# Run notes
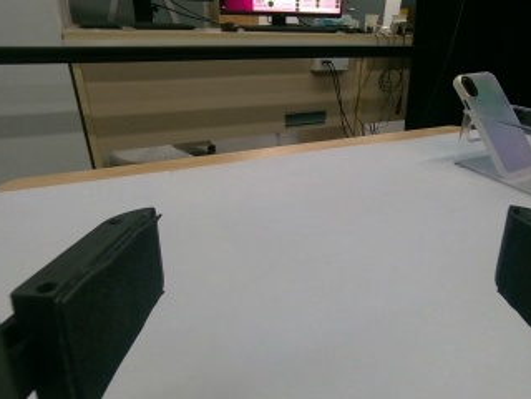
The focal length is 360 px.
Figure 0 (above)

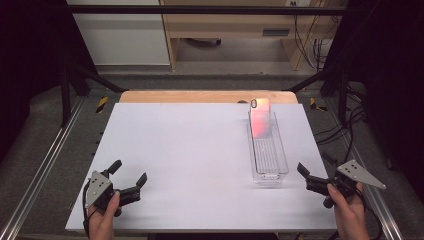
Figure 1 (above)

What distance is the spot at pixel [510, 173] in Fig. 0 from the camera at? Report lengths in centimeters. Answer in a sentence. Looking through the camera, the spot at pixel [510, 173] in Fig. 0 is about 41.0cm away.
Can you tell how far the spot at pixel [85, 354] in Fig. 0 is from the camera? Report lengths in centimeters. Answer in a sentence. Relative to the camera, the spot at pixel [85, 354] in Fig. 0 sits at a depth of 6.4cm.
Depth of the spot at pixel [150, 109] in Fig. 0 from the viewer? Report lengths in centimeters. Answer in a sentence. The camera's distance to the spot at pixel [150, 109] in Fig. 0 comes out to 137.9cm.
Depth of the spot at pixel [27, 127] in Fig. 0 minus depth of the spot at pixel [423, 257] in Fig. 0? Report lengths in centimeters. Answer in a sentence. How much farther the spot at pixel [27, 127] in Fig. 0 is than the spot at pixel [423, 257] in Fig. 0 from the camera: 95.3cm.
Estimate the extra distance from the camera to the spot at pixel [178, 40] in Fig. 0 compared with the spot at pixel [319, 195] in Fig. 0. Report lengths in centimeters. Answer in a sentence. The front-to-back separation from the spot at pixel [319, 195] in Fig. 0 back to the spot at pixel [178, 40] in Fig. 0 is 89.2cm.
